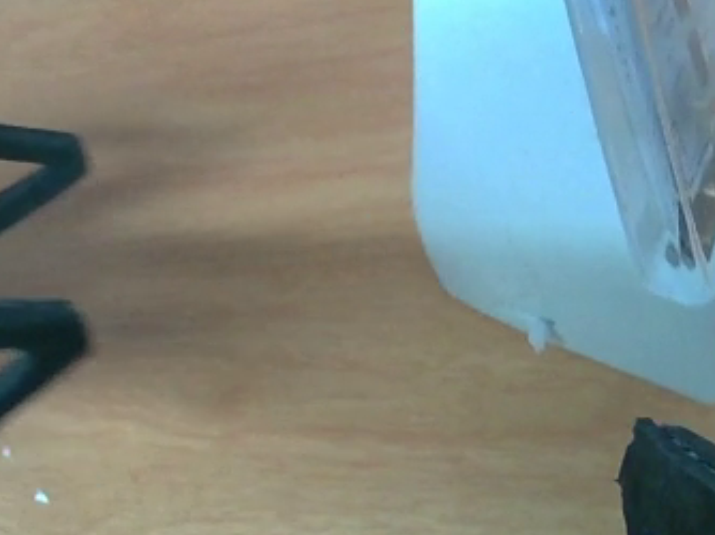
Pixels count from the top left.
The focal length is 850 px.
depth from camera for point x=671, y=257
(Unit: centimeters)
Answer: 22.9 cm
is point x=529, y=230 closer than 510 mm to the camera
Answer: yep
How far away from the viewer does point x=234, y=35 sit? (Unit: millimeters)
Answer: 419 mm
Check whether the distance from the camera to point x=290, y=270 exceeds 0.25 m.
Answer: yep
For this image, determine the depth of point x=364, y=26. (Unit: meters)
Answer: 0.393 m
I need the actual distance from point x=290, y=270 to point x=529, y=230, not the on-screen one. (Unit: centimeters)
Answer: 13.6 cm
